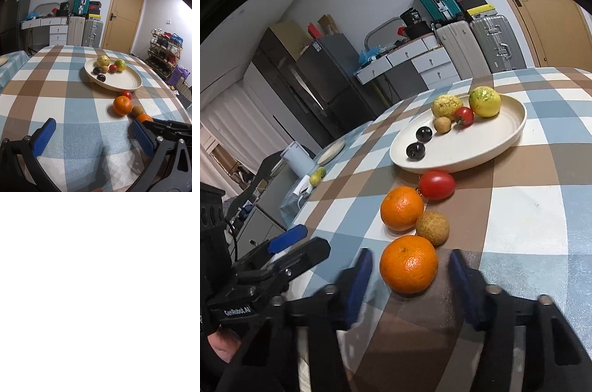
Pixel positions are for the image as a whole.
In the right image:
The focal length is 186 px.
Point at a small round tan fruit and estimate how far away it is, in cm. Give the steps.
Position in the image: (432, 227)
Edge pixels: (419, 216), (448, 237)
Size in the image = √((448 − 419)² + (237 − 216)²) = 36 px
Real size ≈ 3.0 cm
Distance = focal length × real size ÷ size in the image = 186 × 3.0 ÷ 36 = 15.5 cm
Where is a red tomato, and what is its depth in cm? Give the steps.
Position in the image: (436, 184)
Edge pixels: (418, 185), (455, 185)
Size in the image = 455 − 418 = 37 px
Real size ≈ 3.8 cm
Distance = focal length × real size ÷ size in the image = 186 × 3.8 ÷ 37 = 19.1 cm
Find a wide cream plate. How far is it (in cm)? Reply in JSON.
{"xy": [507, 142], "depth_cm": 16.0}
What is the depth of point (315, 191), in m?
0.415
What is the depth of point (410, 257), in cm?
12.2
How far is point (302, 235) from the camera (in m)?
0.204
